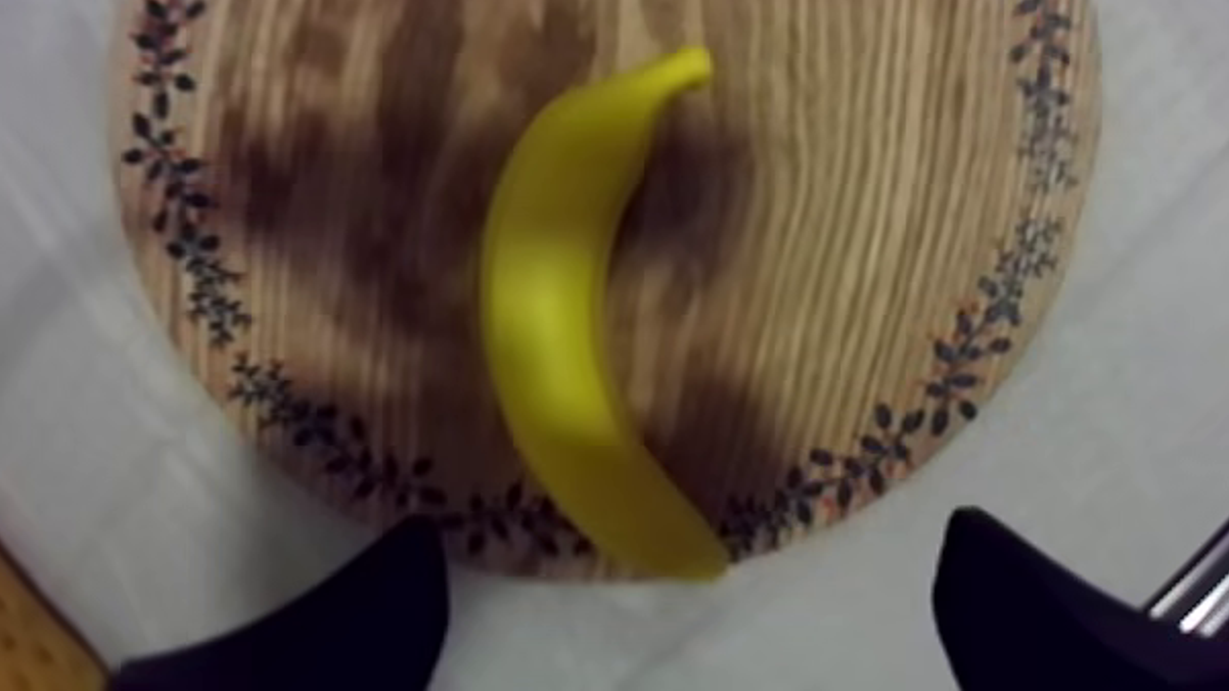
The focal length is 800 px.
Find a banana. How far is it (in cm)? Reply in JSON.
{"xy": [553, 332], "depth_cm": 21.1}
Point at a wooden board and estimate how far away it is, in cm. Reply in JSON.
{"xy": [870, 168], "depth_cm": 24.0}
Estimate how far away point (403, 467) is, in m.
0.24
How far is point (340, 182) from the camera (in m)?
0.23
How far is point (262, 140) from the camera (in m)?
0.22
